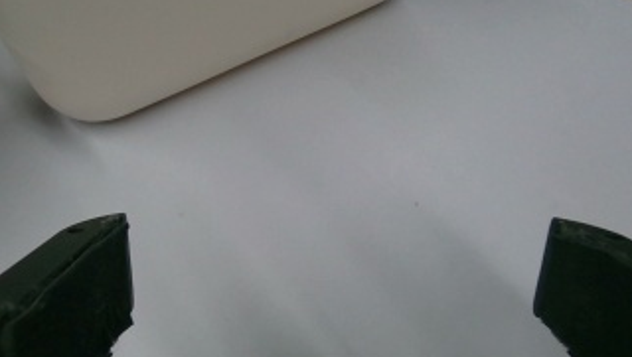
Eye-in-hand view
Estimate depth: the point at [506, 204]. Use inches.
Approximately 7.7 in.
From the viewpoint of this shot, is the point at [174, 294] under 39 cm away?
Yes
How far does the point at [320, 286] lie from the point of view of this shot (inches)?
Estimated at 6.6 in.
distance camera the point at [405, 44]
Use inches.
The depth is 10.8 in.
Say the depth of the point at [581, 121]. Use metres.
The point at [581, 121] sits about 0.229 m away.
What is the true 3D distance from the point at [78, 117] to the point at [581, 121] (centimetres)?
Best guess: 25.8 cm.
